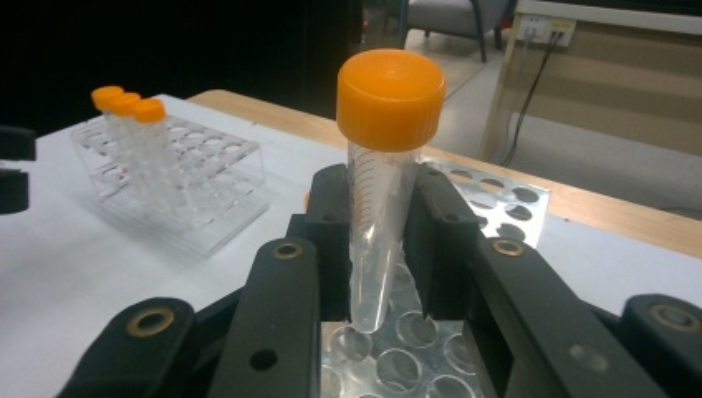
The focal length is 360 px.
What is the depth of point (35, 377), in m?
0.220
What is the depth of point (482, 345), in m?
0.073
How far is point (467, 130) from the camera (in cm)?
203.6
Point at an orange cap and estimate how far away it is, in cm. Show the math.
Pixel: (391, 93)
Edges: (339, 98), (441, 103)
Size in pixels = √((441 − 339)² + (103 − 98)²) = 102 px
Real size ≈ 1.8 cm
Depth = focal length × real size / size in pixels = 360 × 1.8 / 102 = 6.4 cm
